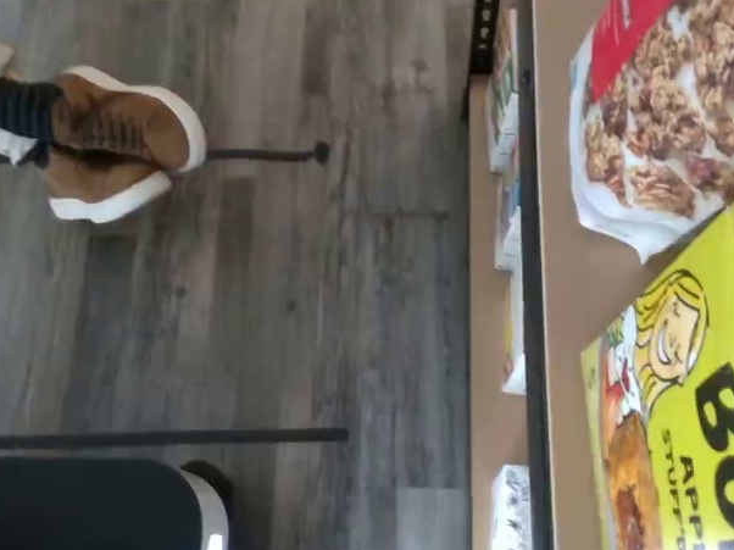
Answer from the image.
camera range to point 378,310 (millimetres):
1120
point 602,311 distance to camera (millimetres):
343
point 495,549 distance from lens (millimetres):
791
